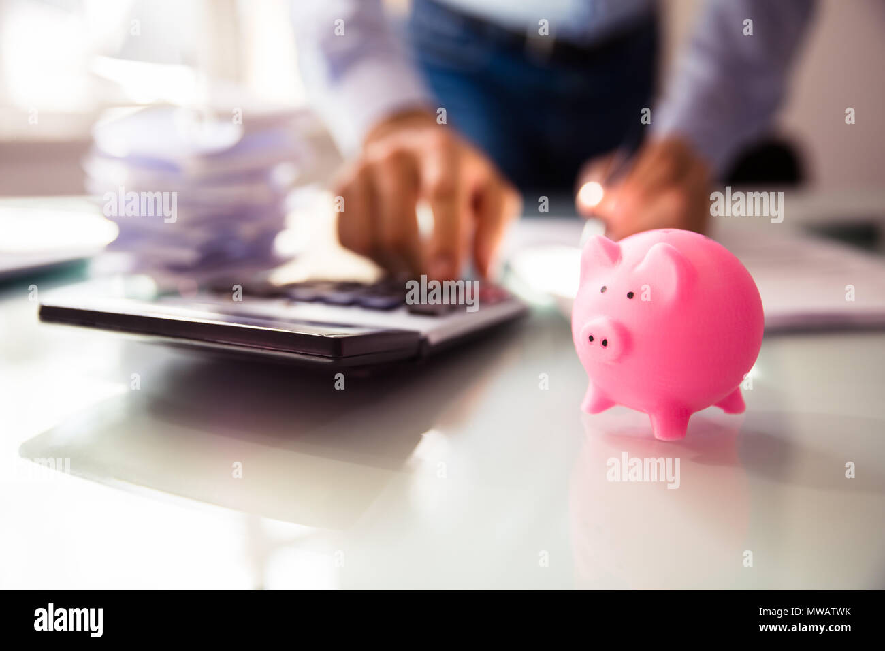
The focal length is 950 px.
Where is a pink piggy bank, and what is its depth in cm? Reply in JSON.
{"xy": [666, 326], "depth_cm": 40.6}
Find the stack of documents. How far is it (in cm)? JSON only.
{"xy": [194, 183], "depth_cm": 65.8}
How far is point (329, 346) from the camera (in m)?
0.420
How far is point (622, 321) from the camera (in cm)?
41.3
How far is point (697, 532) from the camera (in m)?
0.363
